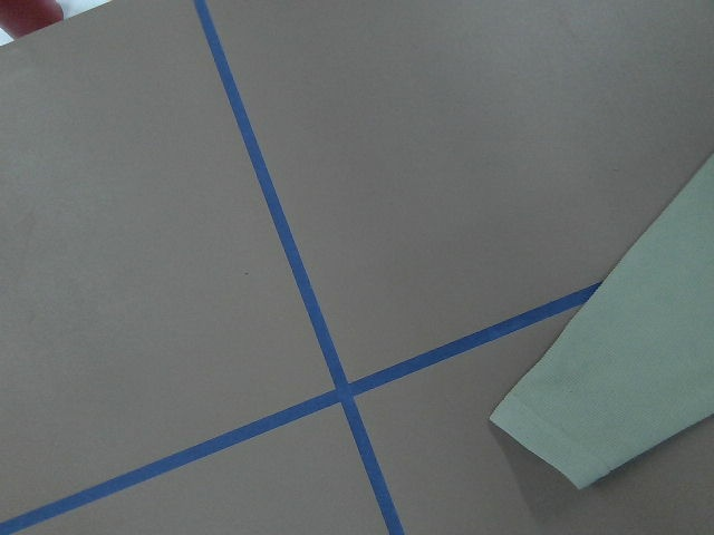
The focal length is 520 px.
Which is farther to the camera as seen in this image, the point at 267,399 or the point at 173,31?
the point at 173,31

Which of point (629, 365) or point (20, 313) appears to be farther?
point (20, 313)

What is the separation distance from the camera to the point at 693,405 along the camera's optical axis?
0.36m

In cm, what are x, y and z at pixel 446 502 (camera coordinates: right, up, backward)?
(6.2, -16.1, -36.1)

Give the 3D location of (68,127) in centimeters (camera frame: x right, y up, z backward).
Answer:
(-24.4, 12.1, -43.8)

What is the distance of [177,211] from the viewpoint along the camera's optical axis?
41.6 centimetres

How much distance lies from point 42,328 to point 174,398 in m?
0.12

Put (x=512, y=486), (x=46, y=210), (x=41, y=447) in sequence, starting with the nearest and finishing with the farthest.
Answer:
(x=512, y=486)
(x=41, y=447)
(x=46, y=210)

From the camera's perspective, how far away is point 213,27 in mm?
448

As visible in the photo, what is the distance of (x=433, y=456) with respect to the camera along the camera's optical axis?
367mm

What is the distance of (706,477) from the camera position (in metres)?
0.35

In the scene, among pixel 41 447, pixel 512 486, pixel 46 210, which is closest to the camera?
pixel 512 486

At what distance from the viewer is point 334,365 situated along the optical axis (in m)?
0.38

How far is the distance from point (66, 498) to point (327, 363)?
213 mm

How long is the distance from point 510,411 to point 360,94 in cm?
27.3

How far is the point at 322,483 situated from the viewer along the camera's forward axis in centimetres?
36.8

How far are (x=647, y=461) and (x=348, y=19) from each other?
413mm

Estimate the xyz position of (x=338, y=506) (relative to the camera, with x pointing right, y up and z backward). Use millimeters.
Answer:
(-13, -166, -364)

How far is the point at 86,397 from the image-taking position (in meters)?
0.39

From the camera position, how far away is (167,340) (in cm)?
39.5

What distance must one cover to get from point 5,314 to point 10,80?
0.21 m

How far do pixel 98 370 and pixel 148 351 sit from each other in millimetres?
41
